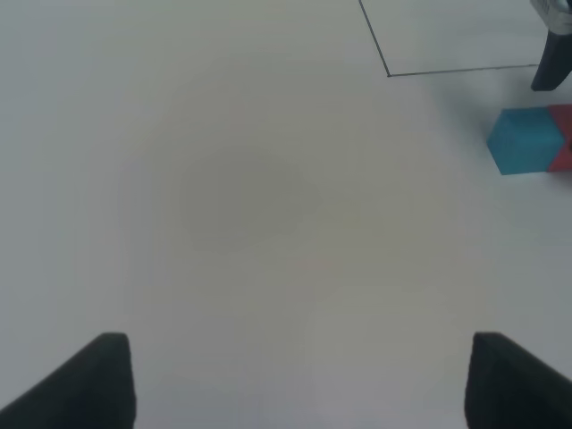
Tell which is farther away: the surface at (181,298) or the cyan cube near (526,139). cyan cube near (526,139)
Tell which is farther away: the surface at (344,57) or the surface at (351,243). surface at (344,57)
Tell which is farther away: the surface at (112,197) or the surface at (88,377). surface at (112,197)
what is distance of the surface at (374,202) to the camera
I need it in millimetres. 434
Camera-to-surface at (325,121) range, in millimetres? 489
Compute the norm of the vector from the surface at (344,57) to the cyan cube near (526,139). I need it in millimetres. 202
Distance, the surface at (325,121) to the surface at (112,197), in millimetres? 196
